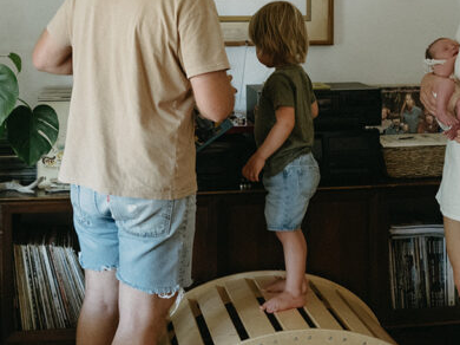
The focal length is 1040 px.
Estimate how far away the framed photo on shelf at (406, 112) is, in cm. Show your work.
Opposite edges: (380, 128), (439, 128)
Real size ~ 22.5 cm
Size in pixels = 439 - 380 = 59 px
Distance = focal length * real size / size in pixels = 1040 * 22.5 / 59 = 396.6 cm
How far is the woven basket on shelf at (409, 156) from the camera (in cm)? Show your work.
Opposite edges: (380, 142), (447, 142)
Real size ~ 23.8 cm
Size in pixels = 447 - 380 = 67 px
Distance = focal length * real size / size in pixels = 1040 * 23.8 / 67 = 369.4 cm
